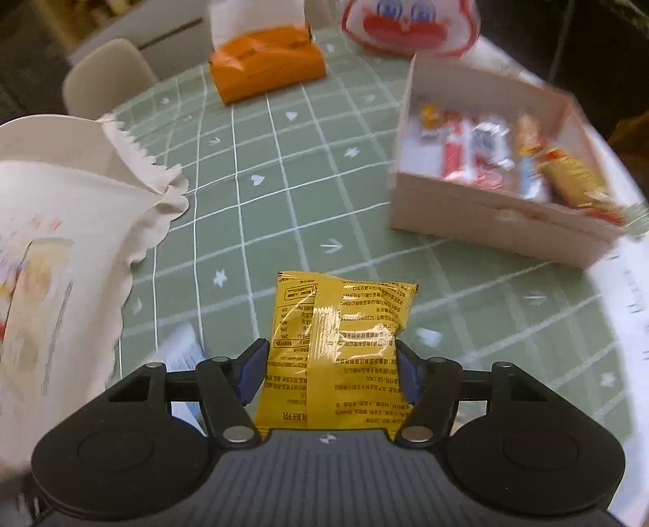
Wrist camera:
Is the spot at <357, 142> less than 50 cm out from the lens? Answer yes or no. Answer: Yes
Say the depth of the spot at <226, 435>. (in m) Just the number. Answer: 0.054
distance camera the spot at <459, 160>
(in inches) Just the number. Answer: 9.9
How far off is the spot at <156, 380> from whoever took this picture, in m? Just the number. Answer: 0.073
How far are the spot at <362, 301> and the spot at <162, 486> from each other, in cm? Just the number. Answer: 10.6
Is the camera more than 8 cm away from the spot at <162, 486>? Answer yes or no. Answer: No
